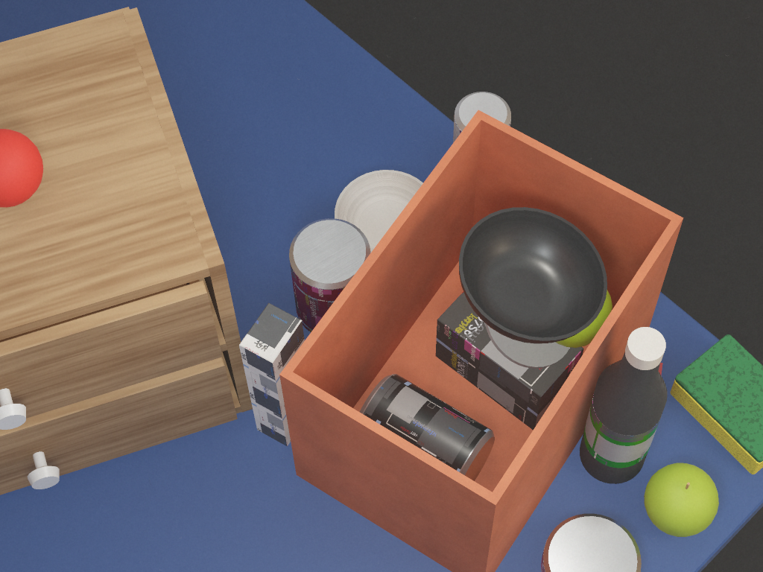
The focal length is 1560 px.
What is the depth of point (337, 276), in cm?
139.8
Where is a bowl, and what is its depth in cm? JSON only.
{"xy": [532, 275], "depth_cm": 134.3}
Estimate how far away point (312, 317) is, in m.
1.457
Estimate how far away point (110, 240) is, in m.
1.221
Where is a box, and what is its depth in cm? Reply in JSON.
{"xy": [267, 365], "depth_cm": 129.0}
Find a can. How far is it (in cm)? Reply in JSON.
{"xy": [324, 265], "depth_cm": 140.4}
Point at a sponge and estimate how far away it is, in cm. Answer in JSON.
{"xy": [726, 398], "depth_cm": 141.7}
